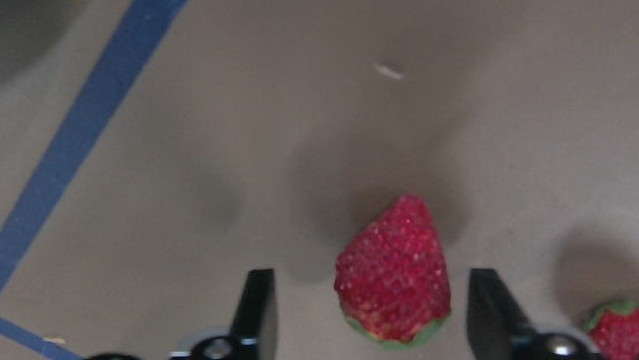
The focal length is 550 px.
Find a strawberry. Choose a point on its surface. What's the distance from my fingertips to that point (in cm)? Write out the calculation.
Where the fingertips would meet: pixel (372, 297), depth ≈ 15.9 cm
Strawberry: pixel (391, 288), depth ≈ 13.3 cm
Forward = object depth − fingertip depth = 13.3 − 15.9 = -2.6 cm
Right of the fingertips ≈ 0.3 cm
Down from the fingertips ≈ -0.9 cm
Total distance = √(forward² + right² + down²) = √((-2.6)² + 0.3² + (-0.9)²) = 2.8 cm
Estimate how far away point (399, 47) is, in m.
0.12
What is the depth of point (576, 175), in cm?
13.8
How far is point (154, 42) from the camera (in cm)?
12.7
